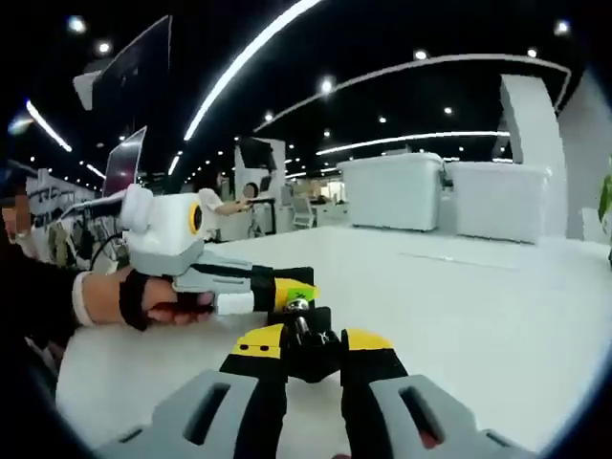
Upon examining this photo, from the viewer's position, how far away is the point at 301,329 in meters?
0.129

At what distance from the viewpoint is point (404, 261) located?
1.168 feet

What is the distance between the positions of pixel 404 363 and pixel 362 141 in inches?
202.49

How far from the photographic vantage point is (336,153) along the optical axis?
4849 mm

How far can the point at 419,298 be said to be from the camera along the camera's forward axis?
210 millimetres

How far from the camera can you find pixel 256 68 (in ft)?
7.233

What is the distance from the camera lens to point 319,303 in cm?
22.3

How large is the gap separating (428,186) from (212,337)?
27.85 inches

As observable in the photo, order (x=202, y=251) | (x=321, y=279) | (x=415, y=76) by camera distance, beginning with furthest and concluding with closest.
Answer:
(x=415, y=76)
(x=321, y=279)
(x=202, y=251)

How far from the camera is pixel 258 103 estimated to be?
3193 mm

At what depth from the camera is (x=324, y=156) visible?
4878 mm

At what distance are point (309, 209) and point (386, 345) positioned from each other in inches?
123.61

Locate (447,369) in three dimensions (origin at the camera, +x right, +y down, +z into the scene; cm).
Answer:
(9.6, 10.0, 9.5)

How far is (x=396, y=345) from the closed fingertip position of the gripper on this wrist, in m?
0.070

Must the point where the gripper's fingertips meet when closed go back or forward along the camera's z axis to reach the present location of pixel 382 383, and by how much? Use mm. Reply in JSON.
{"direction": "back", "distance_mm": 76}

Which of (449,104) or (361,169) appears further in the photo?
(449,104)

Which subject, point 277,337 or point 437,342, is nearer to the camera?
point 277,337

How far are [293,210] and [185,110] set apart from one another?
286.9 cm

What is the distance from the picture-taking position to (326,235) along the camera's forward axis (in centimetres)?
66.2

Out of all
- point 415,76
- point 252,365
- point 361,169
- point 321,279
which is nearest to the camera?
point 252,365

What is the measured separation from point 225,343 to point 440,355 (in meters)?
0.178

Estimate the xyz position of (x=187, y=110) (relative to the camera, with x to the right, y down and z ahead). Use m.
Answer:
(-2.342, -2.225, 2.692)

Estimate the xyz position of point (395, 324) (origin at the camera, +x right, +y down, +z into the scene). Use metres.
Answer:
(0.078, 0.091, 0.168)

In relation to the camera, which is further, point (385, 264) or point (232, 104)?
point (232, 104)

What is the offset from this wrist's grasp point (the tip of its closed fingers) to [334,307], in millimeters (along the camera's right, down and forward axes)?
(11, 30, 85)

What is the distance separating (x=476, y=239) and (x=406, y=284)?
0.454 m

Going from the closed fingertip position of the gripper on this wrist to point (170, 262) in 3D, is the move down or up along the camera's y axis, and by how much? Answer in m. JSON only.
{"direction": "up", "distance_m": 0.030}
